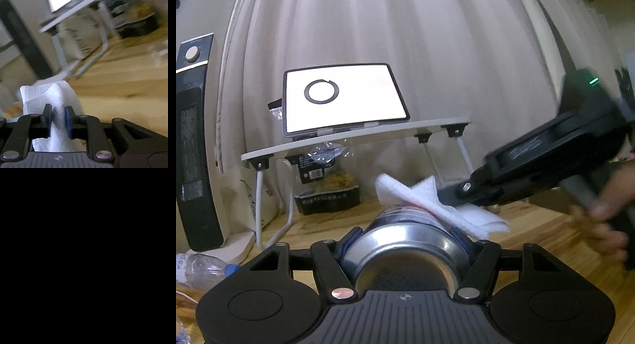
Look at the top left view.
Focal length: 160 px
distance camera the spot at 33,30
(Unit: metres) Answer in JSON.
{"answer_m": 0.559}

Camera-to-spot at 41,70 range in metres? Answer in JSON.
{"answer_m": 0.628}

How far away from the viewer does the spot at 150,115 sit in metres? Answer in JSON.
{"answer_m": 0.239}

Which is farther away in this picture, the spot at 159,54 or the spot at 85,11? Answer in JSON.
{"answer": "spot at 85,11"}

